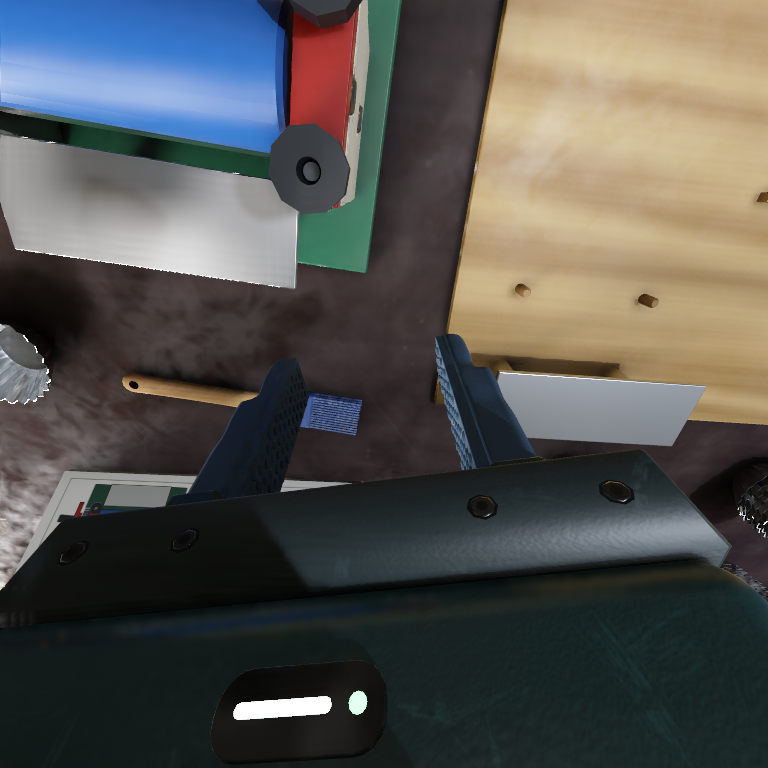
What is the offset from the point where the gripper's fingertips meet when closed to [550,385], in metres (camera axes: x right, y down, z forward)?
(0.122, 0.008, 0.099)

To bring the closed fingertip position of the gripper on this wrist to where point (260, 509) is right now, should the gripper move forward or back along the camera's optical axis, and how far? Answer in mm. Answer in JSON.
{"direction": "back", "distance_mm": 87}

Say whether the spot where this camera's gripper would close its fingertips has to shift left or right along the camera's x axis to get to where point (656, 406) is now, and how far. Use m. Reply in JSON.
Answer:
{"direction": "right", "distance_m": 0.203}

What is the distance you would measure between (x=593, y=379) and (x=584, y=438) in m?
0.051

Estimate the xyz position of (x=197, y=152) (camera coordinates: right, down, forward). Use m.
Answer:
(-0.117, -0.145, 0.227)

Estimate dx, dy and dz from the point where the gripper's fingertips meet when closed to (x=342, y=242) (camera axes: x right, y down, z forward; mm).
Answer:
(-23, -92, 102)

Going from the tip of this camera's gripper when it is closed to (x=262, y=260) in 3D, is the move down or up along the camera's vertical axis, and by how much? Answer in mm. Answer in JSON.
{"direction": "up", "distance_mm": 61}

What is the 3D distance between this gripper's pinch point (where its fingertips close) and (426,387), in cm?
18.6

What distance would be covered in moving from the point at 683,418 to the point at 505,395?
0.137 metres

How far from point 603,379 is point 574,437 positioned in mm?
50

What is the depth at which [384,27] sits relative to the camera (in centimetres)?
20.1

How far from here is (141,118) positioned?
13.6 cm

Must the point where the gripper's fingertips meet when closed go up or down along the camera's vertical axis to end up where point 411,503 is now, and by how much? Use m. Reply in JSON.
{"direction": "down", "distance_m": 0.027}

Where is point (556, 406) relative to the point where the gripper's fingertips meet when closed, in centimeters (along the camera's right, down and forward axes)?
(13.0, 2.3, 10.8)

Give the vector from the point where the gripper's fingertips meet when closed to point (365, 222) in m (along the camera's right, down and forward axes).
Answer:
(-0.007, -0.104, 0.096)

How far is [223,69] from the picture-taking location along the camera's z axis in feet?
0.396

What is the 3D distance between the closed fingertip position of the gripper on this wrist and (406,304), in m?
0.155

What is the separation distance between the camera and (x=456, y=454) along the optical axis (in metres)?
0.371

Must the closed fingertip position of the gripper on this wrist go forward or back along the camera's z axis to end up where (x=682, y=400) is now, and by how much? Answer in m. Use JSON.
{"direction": "forward", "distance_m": 0.107}

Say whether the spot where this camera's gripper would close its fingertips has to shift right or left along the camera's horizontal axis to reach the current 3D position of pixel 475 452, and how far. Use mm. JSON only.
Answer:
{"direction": "right", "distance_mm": 28}
